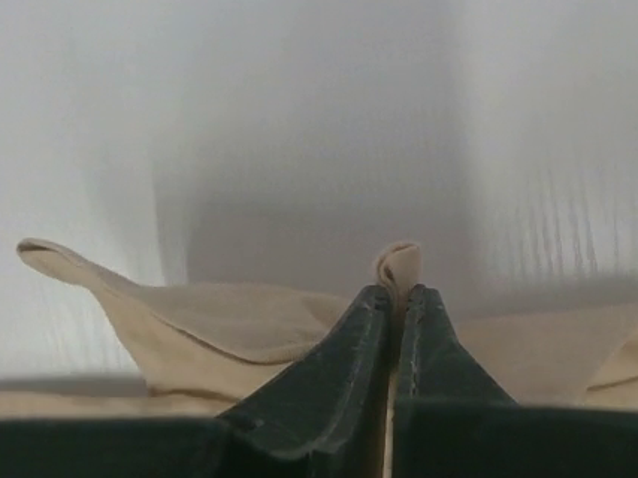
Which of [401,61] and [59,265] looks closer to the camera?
[401,61]

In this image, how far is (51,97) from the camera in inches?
11.03

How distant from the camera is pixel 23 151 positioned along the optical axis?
0.938ft

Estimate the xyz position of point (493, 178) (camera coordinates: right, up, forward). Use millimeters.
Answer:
(67, 23, 238)

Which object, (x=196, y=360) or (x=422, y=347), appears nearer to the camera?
(x=422, y=347)

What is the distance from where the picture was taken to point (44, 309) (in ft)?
0.956

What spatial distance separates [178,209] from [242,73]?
61 millimetres

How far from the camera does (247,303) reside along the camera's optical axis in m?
0.253

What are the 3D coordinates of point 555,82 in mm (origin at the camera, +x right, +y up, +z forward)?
(89, 59, 229)

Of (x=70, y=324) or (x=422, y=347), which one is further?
(x=70, y=324)

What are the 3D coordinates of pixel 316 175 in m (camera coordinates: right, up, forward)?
(0.000, 0.025, 0.255)

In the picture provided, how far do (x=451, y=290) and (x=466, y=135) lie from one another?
0.060 metres

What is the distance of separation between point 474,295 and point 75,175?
6.72 inches

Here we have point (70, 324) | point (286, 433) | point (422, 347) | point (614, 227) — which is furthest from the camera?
point (70, 324)

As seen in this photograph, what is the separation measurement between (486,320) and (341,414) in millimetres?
176

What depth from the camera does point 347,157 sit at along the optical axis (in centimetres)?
25.1

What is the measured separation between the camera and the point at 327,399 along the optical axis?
0.084 meters

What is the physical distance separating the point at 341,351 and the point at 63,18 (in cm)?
23.0

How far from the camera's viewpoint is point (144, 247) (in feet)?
0.908

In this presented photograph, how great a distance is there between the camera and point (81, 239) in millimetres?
283

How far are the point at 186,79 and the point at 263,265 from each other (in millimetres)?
80

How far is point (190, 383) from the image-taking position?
26.5 centimetres

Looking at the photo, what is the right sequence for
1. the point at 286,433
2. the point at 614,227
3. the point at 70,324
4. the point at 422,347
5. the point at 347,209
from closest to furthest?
the point at 286,433 → the point at 422,347 → the point at 614,227 → the point at 347,209 → the point at 70,324
